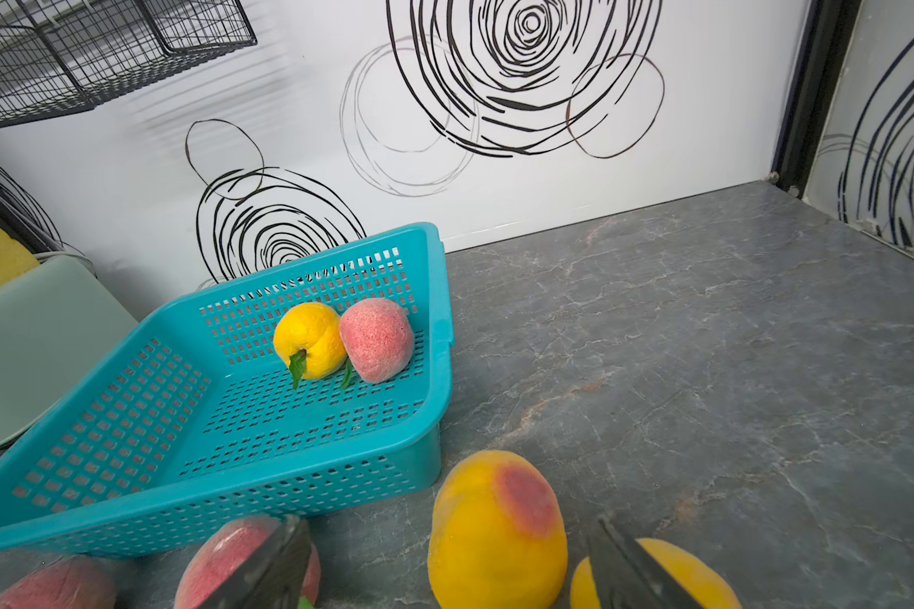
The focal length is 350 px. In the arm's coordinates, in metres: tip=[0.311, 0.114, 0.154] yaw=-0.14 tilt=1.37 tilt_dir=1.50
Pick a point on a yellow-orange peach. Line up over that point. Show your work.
Yellow-orange peach: at (496, 530)
Where the gripper would land: (524, 596)
Error right in the picture ~ -0.008 m
Error up in the picture ~ 0.021 m
Picture right, in the arm's axes = (cos(yaw), sin(yaw)) = (cos(-0.14), sin(-0.14)) = (0.990, -0.140)
Picture up, in the arm's axes = (-sin(yaw), cos(yaw)) = (0.140, 0.990)
Move = error right * picture right + error up * picture up = -0.008 * (0.990, -0.140) + 0.021 * (0.140, 0.990) = (-0.005, 0.022) m
Goal = tip + move = (0.311, 0.114) + (-0.005, 0.022) = (0.306, 0.136) m
Distance to move = sqrt((-0.005)**2 + 0.022**2) = 0.023 m
Lined up before the move (within 0.02 m)? 0.023 >= 0.02, so no
